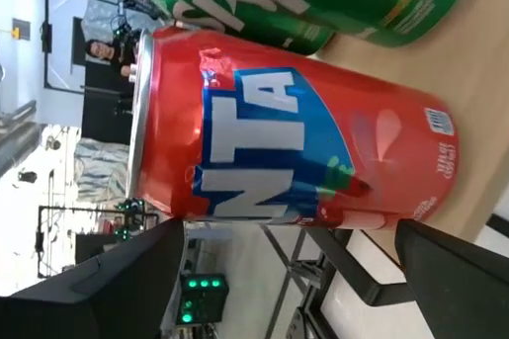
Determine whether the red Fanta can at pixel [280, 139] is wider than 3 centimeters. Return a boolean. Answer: True
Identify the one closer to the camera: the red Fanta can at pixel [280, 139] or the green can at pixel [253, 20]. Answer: I'd say the red Fanta can.
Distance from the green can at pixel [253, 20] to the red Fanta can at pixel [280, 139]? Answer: The distance is about 123 millimeters.
